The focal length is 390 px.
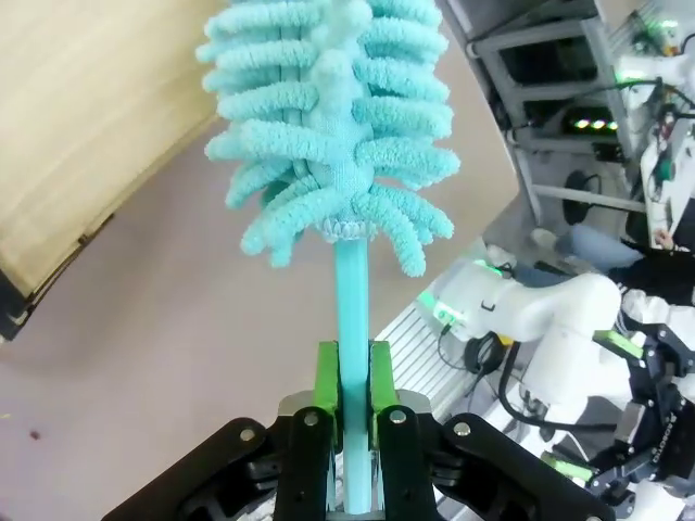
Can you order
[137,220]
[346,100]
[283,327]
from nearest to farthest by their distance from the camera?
[346,100], [137,220], [283,327]

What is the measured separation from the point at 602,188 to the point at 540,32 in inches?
47.81

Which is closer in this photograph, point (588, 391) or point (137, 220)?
point (137, 220)

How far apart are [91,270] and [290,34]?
47.5 centimetres

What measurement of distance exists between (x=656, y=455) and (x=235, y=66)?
0.35 metres

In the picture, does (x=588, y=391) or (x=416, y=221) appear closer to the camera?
(x=416, y=221)

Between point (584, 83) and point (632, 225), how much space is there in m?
0.88

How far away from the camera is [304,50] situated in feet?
0.29

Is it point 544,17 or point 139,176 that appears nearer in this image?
point 139,176

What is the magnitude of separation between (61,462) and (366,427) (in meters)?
0.63

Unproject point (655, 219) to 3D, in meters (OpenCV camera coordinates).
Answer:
(1.330, -0.205, 1.343)

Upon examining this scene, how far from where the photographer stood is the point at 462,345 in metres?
0.99

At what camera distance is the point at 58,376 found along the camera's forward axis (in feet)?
1.43

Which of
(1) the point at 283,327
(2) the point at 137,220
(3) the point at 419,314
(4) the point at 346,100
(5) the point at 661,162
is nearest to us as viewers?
(4) the point at 346,100

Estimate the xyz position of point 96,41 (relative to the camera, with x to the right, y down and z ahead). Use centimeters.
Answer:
(-22.3, -19.8, 25.3)

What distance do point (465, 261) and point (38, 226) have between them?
0.82 metres

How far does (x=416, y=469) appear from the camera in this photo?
0.08 meters

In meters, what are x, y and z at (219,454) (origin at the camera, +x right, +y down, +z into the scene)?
(-0.034, 0.049, 0.091)

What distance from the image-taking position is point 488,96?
1.72 metres

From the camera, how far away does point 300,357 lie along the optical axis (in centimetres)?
61.4

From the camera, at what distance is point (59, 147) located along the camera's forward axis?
26.4 centimetres

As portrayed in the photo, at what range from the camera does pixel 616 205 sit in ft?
5.14

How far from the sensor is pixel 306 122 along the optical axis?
0.09 meters
